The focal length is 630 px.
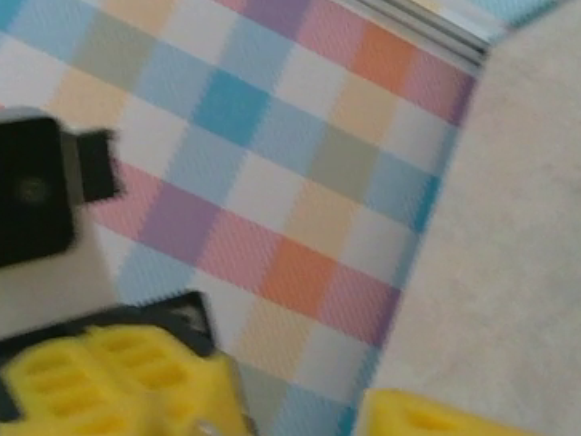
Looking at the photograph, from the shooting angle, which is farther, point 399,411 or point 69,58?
point 69,58

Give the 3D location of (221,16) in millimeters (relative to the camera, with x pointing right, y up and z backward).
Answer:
(-97, 282, -864)

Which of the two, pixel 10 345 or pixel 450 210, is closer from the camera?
pixel 10 345

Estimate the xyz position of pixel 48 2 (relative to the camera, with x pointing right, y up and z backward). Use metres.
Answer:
(-0.320, 0.285, -0.798)

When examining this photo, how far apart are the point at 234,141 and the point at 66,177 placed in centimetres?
68.5

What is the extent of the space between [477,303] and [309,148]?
33.5 centimetres

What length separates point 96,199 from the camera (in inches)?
7.43

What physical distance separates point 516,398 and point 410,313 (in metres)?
0.240

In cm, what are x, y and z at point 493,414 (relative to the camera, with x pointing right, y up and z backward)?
(17.5, -16.9, -56.3)

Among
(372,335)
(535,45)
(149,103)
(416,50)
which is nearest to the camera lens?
(535,45)

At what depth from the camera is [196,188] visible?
83.1cm

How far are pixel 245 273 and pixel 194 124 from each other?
0.692 feet

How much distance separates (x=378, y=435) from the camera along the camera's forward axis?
0.290ft

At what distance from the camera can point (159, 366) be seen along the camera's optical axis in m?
0.141

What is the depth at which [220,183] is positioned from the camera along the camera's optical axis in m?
0.841

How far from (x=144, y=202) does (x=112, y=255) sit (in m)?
0.079

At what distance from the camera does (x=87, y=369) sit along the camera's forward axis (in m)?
0.140

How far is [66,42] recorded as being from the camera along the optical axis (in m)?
0.800

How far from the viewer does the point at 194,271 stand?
0.819 m

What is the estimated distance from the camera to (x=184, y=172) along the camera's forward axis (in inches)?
32.61

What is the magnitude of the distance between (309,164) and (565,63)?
13.56 inches

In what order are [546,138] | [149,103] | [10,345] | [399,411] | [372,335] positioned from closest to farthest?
[399,411]
[10,345]
[546,138]
[149,103]
[372,335]
